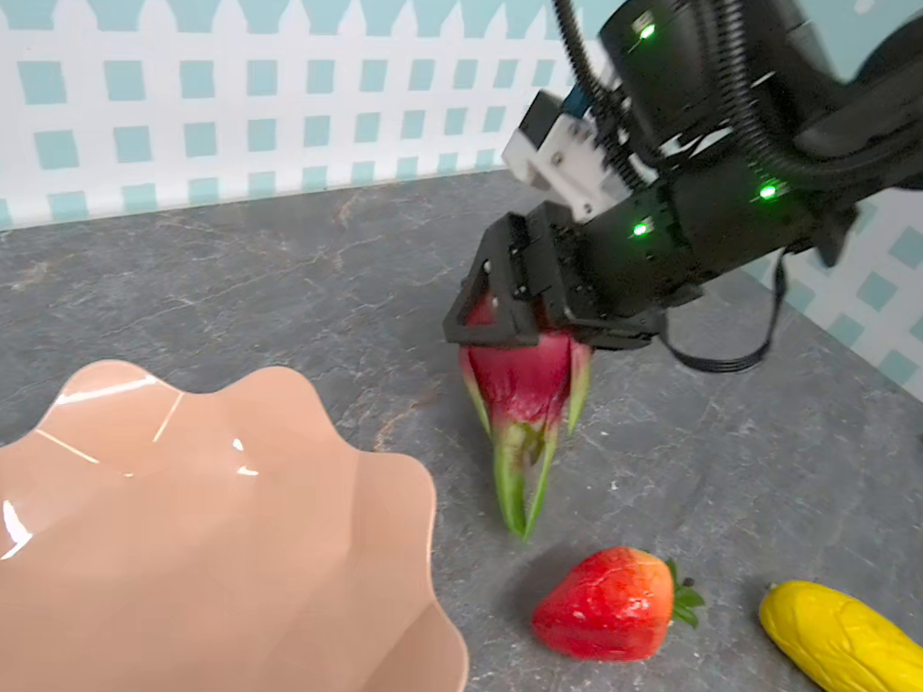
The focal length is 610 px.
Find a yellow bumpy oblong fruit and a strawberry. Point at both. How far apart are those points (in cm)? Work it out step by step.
Yellow bumpy oblong fruit: pixel (833, 634), depth ≈ 33.9 cm
Strawberry: pixel (614, 604), depth ≈ 30.7 cm
Gap across the image ≈ 13.4 cm
Depth gap = 33.9 - 30.7 = 3.2 cm
Straight-line distance = √(gap across the image² + depth gap²) = √(13.4² + 3.2²) = 13.8 cm
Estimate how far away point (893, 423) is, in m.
0.557
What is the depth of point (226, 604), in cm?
31.2
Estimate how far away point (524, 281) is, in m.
0.351
